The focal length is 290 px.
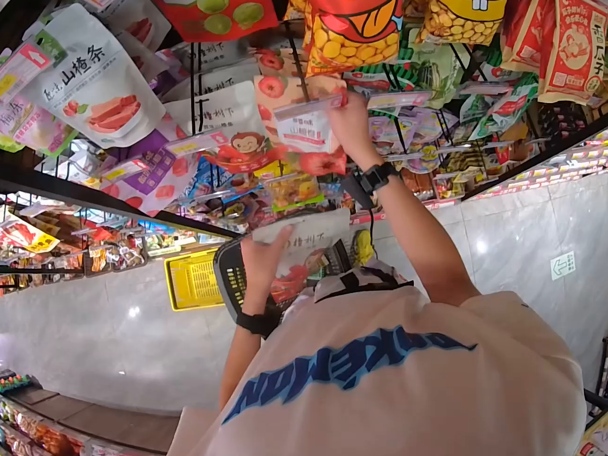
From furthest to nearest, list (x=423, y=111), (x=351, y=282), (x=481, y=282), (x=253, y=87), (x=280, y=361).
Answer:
(x=481, y=282) → (x=423, y=111) → (x=351, y=282) → (x=253, y=87) → (x=280, y=361)

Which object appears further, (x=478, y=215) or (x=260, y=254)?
(x=478, y=215)

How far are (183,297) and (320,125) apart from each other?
51.80 inches

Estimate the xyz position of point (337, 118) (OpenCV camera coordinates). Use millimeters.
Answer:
(55, -175, 438)

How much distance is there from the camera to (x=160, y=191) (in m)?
0.555

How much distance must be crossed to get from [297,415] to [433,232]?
322mm

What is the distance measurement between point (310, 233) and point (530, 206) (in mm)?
1703

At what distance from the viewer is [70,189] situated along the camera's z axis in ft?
1.525

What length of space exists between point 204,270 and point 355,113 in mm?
1428

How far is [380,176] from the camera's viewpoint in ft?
1.438

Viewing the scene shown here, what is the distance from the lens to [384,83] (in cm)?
47.9

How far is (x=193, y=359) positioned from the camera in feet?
5.185

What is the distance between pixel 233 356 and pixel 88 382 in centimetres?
236.5

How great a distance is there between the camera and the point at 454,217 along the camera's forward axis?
1.499m

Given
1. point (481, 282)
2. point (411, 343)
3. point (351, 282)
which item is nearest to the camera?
point (411, 343)

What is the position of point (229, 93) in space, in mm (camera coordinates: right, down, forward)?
(-130, -237, 456)

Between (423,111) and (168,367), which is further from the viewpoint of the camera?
(168,367)

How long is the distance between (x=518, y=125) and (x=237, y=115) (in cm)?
84.8

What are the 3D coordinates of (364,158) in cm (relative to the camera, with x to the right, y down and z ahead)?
(9.8, -11.2, 45.3)

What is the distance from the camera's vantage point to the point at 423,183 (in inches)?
53.57

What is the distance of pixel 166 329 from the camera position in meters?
1.596

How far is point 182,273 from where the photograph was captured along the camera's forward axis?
4.961 ft

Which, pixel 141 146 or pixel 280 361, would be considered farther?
pixel 141 146
